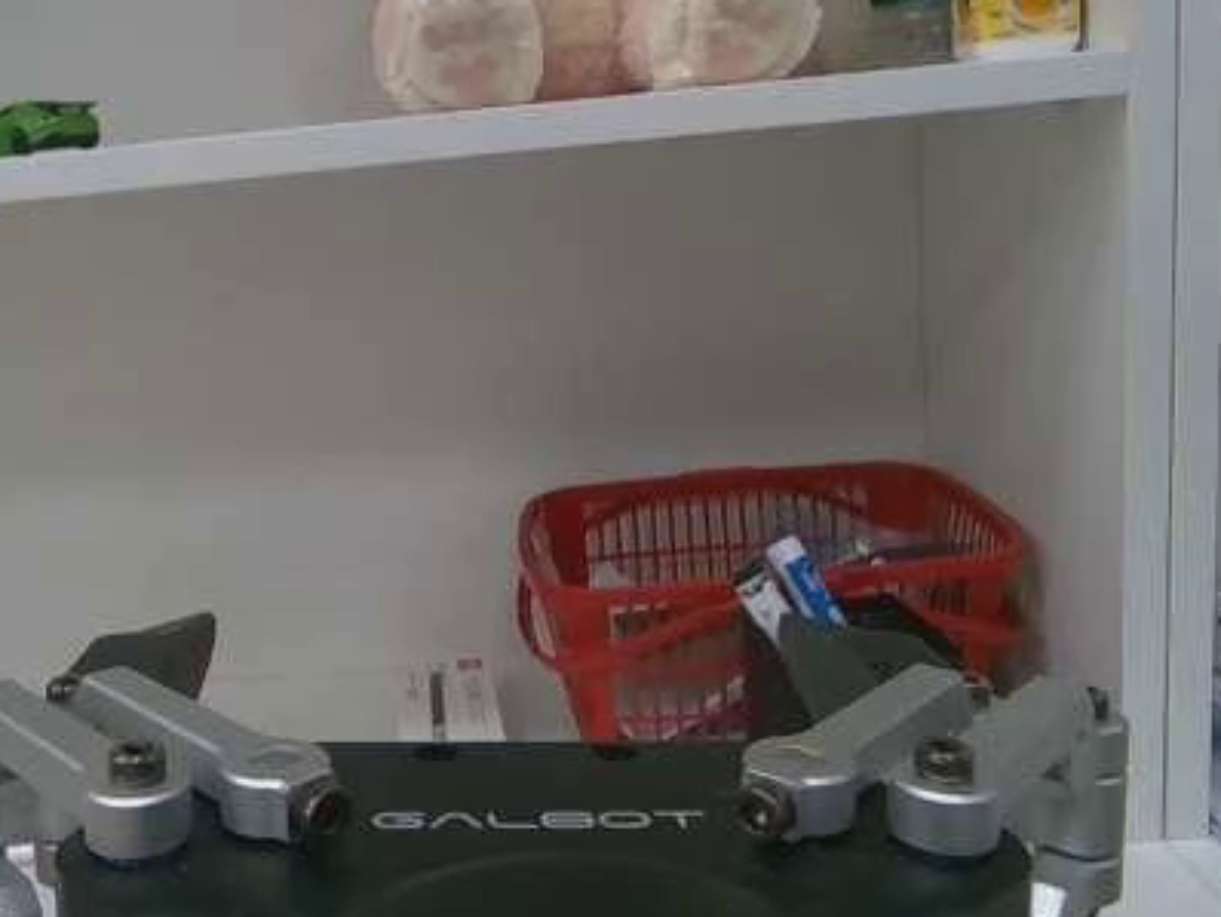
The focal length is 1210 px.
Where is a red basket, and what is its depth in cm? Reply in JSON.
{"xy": [627, 559], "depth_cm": 75.0}
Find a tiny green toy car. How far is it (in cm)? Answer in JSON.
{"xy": [26, 127], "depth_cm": 53.0}
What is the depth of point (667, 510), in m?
0.750
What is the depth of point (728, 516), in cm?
74.9
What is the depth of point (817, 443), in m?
0.749
